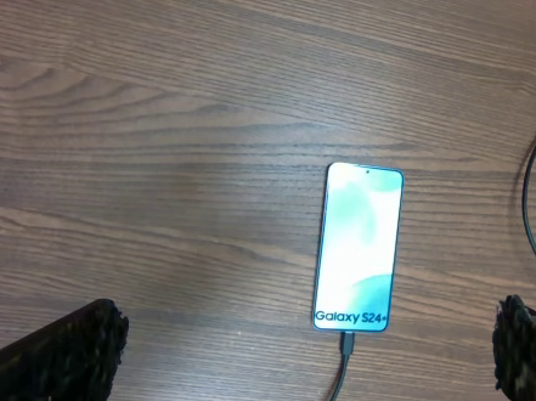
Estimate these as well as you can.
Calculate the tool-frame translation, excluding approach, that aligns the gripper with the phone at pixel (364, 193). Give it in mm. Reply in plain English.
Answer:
To center the phone at pixel (364, 193) on the tool axis, the gripper moves 47 millimeters right and 103 millimeters down.
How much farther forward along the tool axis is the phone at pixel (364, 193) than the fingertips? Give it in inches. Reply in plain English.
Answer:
Along where the gripper points, the separation between its tips and the phone at pixel (364, 193) is 10 inches.
